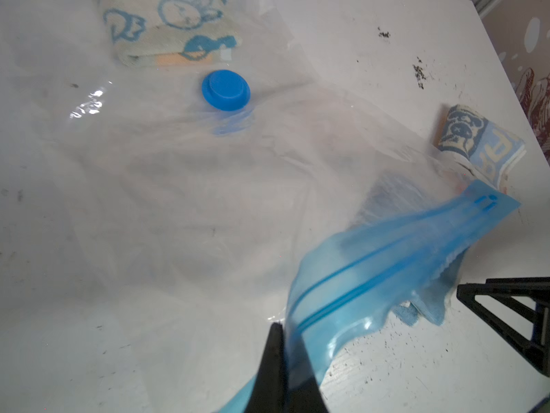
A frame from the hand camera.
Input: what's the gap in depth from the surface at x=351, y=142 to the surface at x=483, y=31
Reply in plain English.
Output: Just about 7.9 inches.
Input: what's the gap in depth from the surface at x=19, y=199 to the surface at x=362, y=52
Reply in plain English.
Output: Just about 6.7 inches.
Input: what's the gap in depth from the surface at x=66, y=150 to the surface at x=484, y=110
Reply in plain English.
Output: Just about 8.6 inches.
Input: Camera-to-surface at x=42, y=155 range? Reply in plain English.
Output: Looks like 8.3 inches.
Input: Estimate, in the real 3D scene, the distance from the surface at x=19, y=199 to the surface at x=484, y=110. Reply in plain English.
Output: I'd say 27.0 inches.
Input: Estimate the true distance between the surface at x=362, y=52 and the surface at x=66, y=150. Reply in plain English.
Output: roughly 16.2 inches
